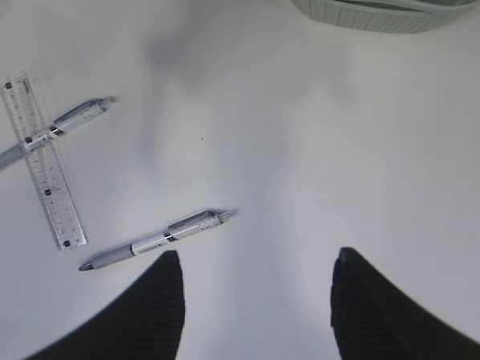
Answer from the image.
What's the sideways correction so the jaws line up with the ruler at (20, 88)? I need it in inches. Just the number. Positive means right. -8.3
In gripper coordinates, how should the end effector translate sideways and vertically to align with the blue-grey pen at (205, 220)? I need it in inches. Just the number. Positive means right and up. (-1.5, -4.1)
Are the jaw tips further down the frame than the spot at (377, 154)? Yes
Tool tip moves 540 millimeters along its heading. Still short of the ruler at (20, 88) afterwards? No
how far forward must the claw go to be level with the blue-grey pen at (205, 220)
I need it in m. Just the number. 0.199
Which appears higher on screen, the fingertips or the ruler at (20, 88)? The ruler at (20, 88)
